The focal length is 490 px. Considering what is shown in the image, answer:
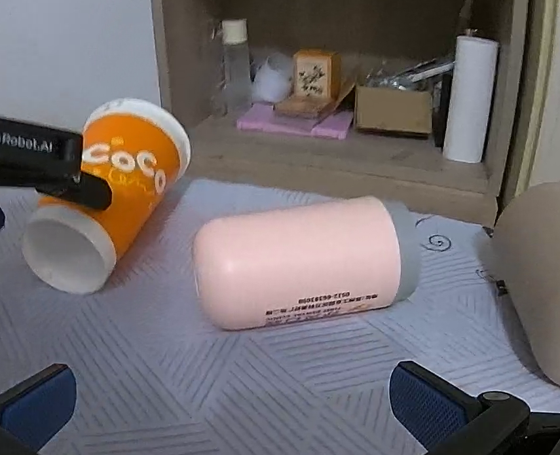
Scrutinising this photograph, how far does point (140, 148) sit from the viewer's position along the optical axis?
0.321 meters

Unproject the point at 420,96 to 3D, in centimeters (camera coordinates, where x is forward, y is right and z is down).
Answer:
(70.9, 21.7, -20.1)

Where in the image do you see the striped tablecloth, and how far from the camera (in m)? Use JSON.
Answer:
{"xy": [172, 380], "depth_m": 0.232}

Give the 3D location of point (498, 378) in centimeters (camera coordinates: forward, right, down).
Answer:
(23.4, 11.9, 7.8)

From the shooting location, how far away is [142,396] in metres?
0.222

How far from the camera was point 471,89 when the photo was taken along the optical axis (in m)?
0.623

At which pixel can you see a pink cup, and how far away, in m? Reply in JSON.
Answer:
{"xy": [303, 262], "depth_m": 0.243}

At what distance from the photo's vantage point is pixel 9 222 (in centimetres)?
36.2

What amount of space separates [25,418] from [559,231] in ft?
0.846

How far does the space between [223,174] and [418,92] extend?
32.3 cm

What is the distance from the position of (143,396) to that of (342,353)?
10.5 cm

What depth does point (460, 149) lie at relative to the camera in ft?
2.203

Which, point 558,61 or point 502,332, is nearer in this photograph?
point 502,332

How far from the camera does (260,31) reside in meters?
0.871

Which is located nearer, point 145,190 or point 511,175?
point 145,190

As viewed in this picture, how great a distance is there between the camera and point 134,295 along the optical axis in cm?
28.7

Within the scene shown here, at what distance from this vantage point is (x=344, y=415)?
216mm

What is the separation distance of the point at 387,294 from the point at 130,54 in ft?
3.246

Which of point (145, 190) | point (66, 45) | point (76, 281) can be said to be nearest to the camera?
point (76, 281)
